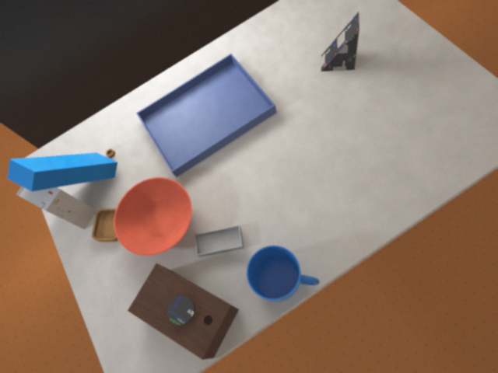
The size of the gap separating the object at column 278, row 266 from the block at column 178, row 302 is 4.7 cm.
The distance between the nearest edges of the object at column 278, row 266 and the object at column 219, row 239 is 4.8 cm.
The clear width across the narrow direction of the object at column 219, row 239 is 4.2 cm.
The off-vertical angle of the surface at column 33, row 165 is 33 degrees.
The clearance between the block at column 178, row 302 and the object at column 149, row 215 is 2.4 cm.
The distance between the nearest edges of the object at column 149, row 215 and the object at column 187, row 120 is 2.9 cm.
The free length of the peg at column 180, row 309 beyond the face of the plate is 0.7 cm.
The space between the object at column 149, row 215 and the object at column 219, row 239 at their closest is 1.9 cm.
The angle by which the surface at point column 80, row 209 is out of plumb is 0 degrees.
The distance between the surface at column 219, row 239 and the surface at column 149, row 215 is 17.4 cm.
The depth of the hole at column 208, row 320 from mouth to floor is 1.2 cm.
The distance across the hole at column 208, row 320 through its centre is 1.6 cm.
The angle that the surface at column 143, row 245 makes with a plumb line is 44 degrees.
